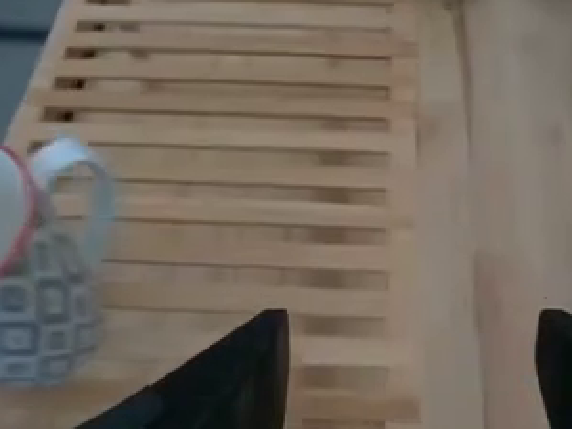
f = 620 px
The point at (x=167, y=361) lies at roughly 31.7 cm from the camera.
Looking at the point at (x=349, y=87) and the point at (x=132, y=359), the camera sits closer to the point at (x=132, y=359).
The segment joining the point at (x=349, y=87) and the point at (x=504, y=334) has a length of 23.8 cm.
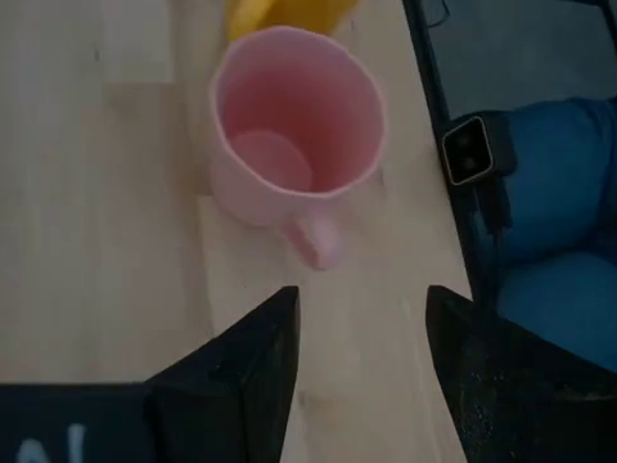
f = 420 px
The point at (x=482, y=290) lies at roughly 33.3 cm from the camera.
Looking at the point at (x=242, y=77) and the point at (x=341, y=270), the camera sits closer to the point at (x=242, y=77).
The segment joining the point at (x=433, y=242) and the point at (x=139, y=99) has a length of 23.6 cm.
